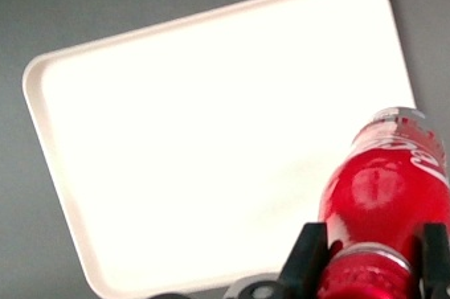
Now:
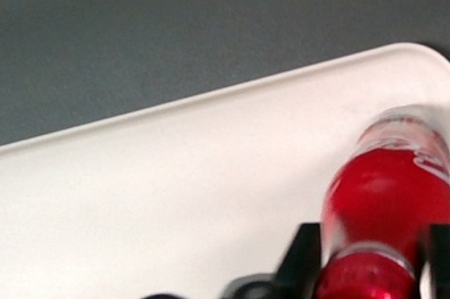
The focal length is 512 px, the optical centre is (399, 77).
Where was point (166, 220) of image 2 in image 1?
[191, 95]
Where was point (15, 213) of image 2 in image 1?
[86, 93]
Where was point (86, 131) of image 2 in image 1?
[135, 36]
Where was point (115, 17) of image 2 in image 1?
out of view
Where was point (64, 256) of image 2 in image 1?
[121, 121]
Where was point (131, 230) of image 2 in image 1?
[168, 103]
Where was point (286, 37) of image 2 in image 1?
out of view
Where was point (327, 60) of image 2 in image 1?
out of view
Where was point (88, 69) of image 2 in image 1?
out of view
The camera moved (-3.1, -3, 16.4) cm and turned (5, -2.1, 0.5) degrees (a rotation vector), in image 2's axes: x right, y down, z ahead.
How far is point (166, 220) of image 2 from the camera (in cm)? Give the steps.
In image 1: (191, 95)
Lens distortion: small
With the camera's turn undone = (191, 95) rotated by (-5, 2.1, -0.5) degrees = (212, 141)
Shift in y = 141 - 220 = -79 px
Pixels from centre = 141 - 77 = 64 px
Depth = (focal length · move down - pixels from centre · move ahead) / shift = (512 · (-3) - 64 · 16.4) / (-79) = (-1536 - 1049.6) / (-79) = -2585.6 / (-79) = 32.7 cm
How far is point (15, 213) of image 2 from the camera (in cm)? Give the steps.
In image 1: (86, 93)
Lens distortion: too large to triangulate
Depth by eye ≈ 33.4 cm
